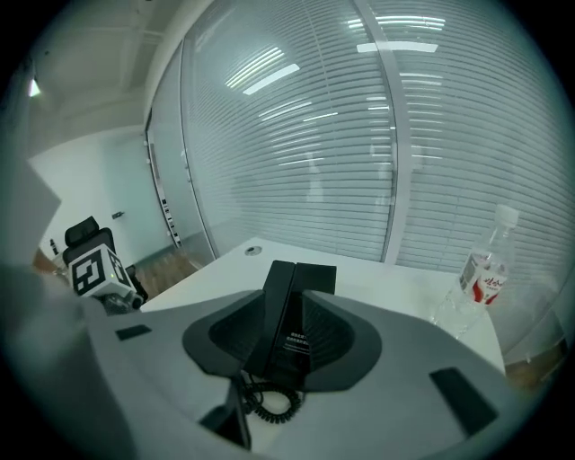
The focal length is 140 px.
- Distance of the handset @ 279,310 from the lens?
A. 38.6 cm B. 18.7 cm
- B
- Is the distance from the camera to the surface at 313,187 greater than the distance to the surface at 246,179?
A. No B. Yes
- A
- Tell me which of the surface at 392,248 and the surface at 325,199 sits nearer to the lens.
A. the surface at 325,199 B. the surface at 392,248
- B
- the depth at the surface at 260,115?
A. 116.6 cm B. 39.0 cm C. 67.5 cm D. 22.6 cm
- B
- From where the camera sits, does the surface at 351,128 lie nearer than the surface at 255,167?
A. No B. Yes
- B
